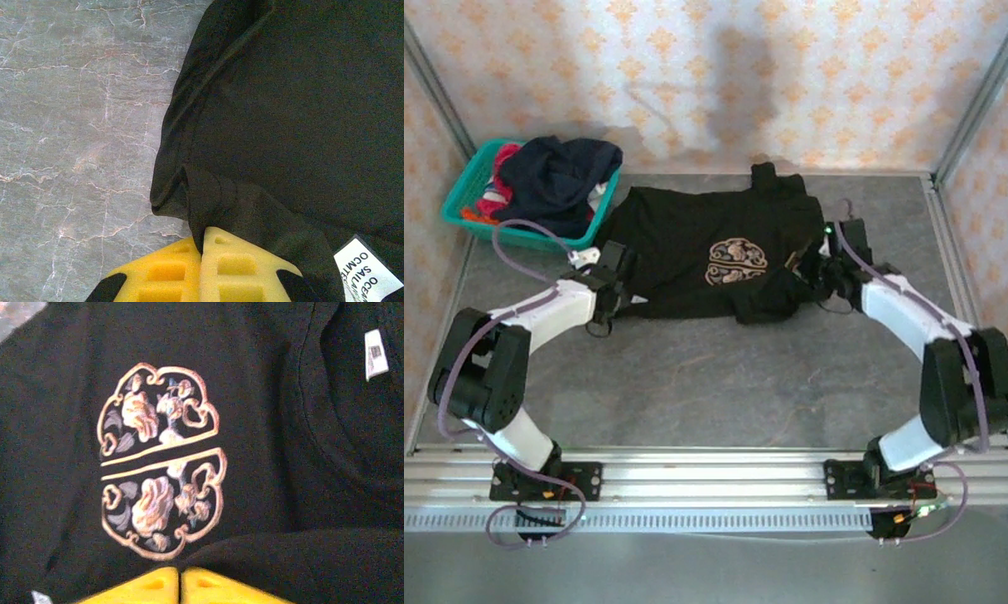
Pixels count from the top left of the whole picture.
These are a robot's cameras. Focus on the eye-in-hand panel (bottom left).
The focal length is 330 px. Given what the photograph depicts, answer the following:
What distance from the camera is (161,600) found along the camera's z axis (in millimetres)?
70

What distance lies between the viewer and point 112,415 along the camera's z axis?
0.938 ft

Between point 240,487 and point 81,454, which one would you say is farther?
point 81,454

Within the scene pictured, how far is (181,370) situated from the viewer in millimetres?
238

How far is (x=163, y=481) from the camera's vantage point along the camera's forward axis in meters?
0.25

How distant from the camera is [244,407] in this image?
209 mm

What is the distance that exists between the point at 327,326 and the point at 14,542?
425 mm

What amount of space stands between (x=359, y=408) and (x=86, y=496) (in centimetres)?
24.7

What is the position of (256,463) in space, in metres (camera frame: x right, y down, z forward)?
(0.033, 0.007, 0.204)

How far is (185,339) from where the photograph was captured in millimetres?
239

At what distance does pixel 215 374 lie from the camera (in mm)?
223

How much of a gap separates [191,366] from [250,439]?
7.2cm

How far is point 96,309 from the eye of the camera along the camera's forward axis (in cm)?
30.3

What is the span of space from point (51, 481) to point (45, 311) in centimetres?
19.4

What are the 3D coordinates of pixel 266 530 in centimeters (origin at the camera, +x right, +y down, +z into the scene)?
(3.9, 4.7, 19.9)

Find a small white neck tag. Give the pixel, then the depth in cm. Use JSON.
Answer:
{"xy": [376, 353], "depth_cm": 16.6}

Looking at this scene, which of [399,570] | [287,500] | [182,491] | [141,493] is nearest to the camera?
[399,570]

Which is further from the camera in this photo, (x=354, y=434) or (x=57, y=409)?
(x=57, y=409)
